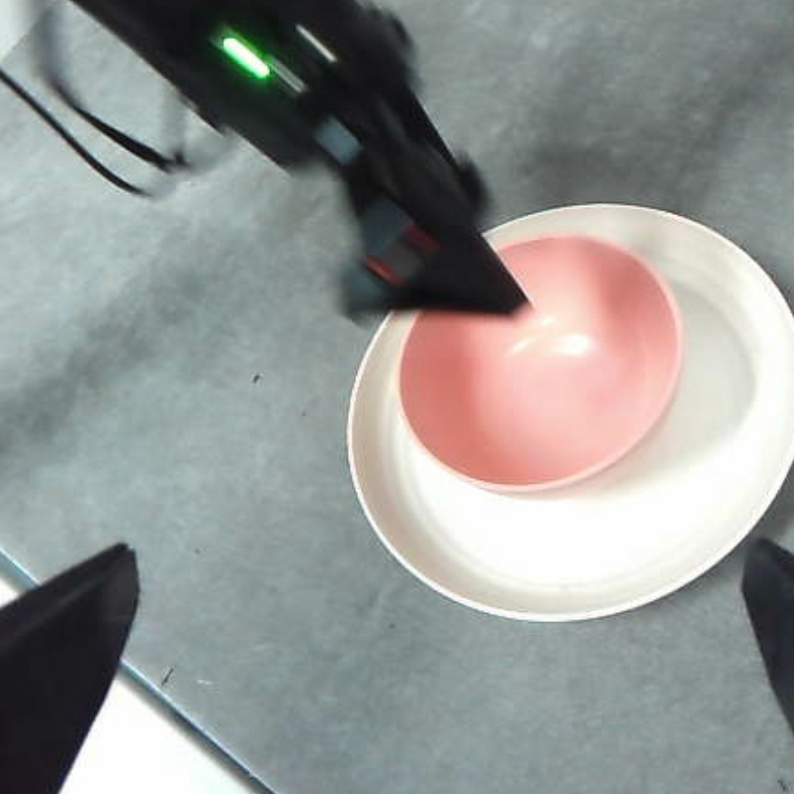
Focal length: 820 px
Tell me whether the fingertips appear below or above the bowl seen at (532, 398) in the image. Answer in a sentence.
The fingertips appear below the bowl seen at (532, 398) in the image.

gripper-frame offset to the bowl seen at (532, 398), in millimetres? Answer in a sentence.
The hand-frame displacement from the fingertips to the bowl seen at (532, 398) is 43 mm to the right, 80 mm down and 251 mm forward.

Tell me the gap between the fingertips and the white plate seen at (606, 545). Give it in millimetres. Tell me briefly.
About 233 mm from the white plate.

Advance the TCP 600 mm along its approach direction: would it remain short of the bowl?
No

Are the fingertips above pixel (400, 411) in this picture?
No.

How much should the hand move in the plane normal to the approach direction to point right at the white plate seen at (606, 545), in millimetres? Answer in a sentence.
The gripper should go 68 mm to the right and 120 mm down.

